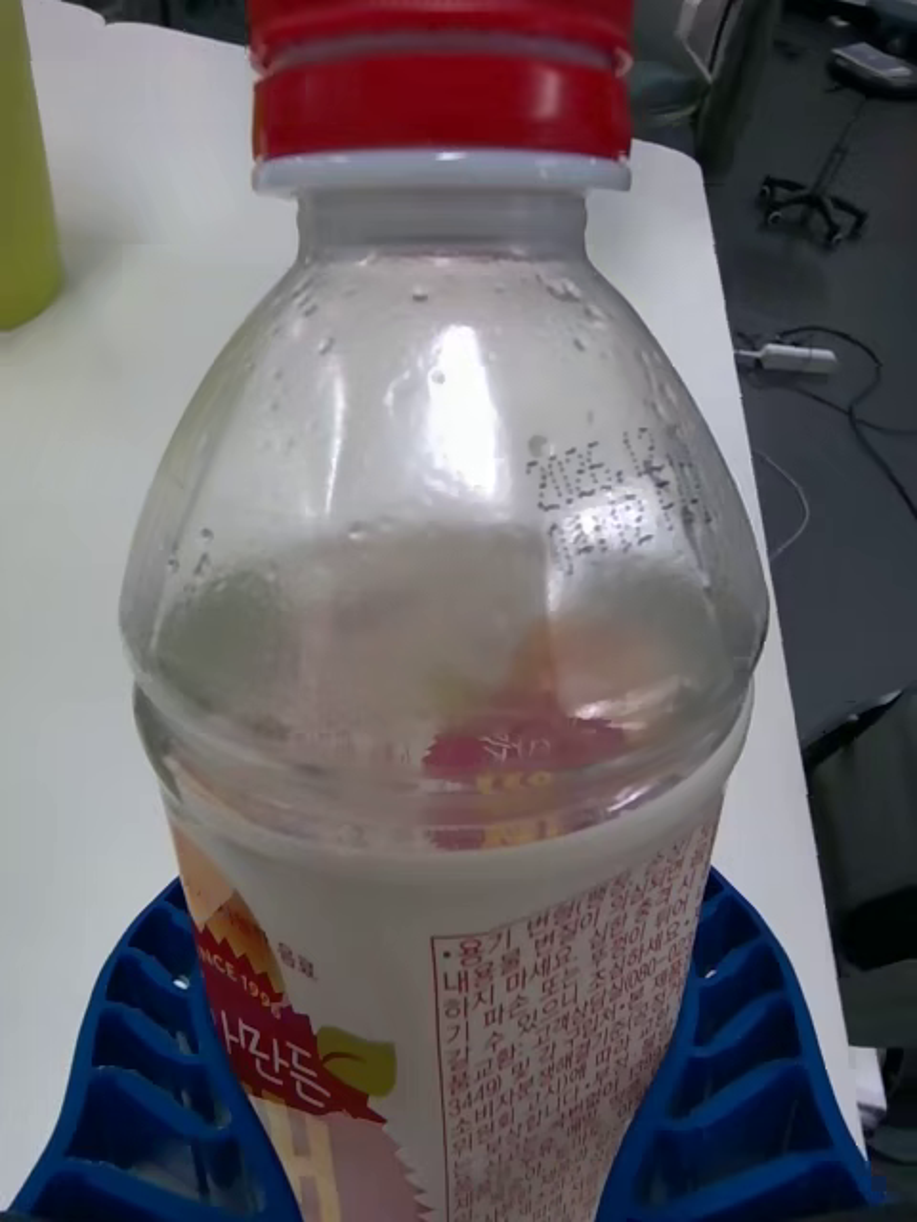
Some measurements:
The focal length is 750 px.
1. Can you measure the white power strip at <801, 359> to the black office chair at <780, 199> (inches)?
~41.4 in
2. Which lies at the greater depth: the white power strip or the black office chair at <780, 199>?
the black office chair
